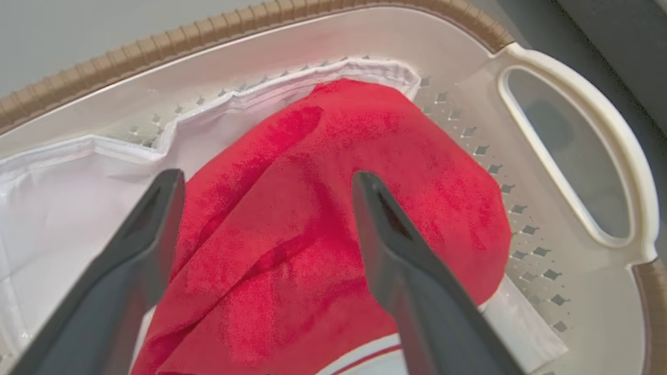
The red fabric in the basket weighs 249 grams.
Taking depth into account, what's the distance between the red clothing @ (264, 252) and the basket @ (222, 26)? Approx. 10.6cm
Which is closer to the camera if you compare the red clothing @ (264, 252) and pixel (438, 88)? The red clothing @ (264, 252)
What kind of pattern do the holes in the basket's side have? The holes are small diamond shapes arranged in rows.
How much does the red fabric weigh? 249 grams
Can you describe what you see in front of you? A pale plastic basket with a brown ribbed rim and an open handle sits on a grey surface. Inside it are a crumpled red cloth and some white fabric. Two dark gripper fingers reach into view over the red cloth.
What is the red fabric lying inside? A pale plastic basket
